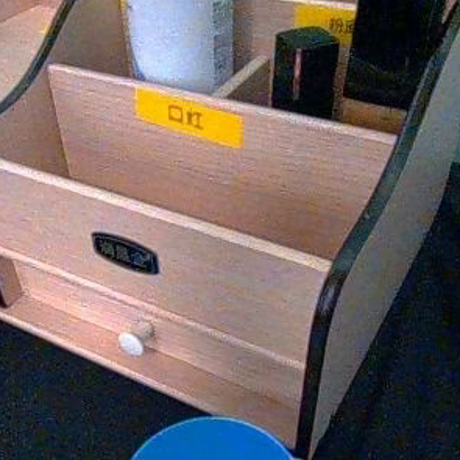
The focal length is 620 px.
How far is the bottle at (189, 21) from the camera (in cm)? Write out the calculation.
Actual size ~ 4.3 cm
Edges: (128, 21), (233, 21)
Size in the image = 233 - 128 = 105 px
Depth = focal length * actual size / size in the image = 620 * 4.3 / 105 = 25.4 cm
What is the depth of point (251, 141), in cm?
24.2
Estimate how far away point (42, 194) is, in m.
0.241
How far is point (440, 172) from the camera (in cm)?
29.1
